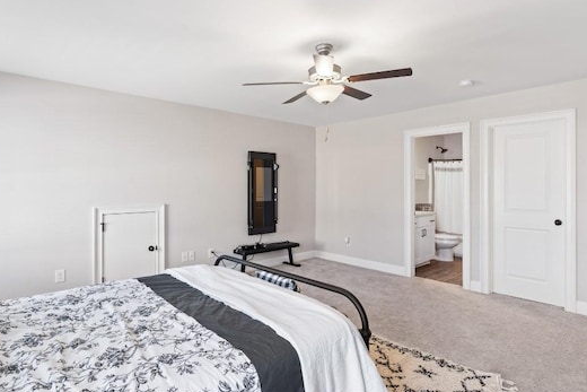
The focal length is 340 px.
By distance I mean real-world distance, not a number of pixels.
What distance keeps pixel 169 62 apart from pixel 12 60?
4.51 feet

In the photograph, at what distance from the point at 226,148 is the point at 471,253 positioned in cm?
359

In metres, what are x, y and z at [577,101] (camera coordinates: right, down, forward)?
(2.95, -0.99, 3.54)

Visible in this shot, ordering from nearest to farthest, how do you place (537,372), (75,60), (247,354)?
(247,354), (537,372), (75,60)

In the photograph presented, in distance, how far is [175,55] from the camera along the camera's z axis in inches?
114

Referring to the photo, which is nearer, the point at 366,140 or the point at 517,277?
the point at 517,277

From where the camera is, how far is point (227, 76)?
3387 millimetres

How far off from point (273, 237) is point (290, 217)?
497 millimetres

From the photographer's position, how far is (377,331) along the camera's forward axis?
3095mm

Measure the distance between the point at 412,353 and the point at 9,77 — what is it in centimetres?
446

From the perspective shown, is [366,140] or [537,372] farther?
[366,140]

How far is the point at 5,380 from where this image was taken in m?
1.24

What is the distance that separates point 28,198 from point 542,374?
15.4ft

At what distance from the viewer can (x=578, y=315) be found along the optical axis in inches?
137

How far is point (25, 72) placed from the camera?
3.29 m

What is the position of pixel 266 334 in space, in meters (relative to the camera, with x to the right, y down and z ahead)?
(-0.12, 0.65, 1.59)

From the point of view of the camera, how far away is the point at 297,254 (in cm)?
599

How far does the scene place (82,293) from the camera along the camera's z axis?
2.23 meters

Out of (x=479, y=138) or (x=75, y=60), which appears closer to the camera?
(x=75, y=60)

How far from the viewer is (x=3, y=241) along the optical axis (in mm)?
3270

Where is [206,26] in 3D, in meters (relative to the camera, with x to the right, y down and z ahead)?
(-0.61, -1.19, 2.36)

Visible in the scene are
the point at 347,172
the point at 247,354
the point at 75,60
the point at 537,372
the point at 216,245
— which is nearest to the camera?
the point at 247,354

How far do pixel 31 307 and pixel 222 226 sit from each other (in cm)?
303
